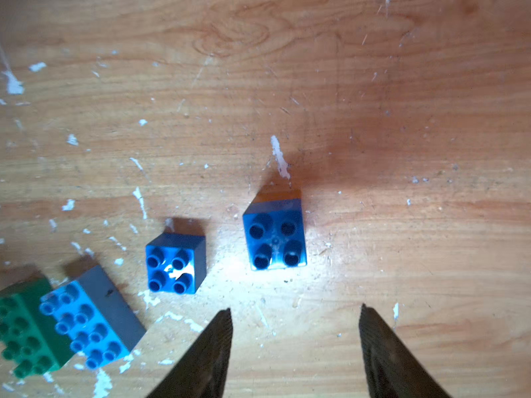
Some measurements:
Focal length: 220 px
**Cutting away the image from the bottom up, is the dark blue square brick @ (273,220) gone before the green brick @ (38,349)?**
no

**In a swap of the green brick @ (38,349) and the dark blue square brick @ (273,220), is the green brick @ (38,349)'s trip across the image toward the left or right?**
right

**Right or left: which direction should I push the green brick @ (38,349) to close its gap with the photo's centre line?**
right

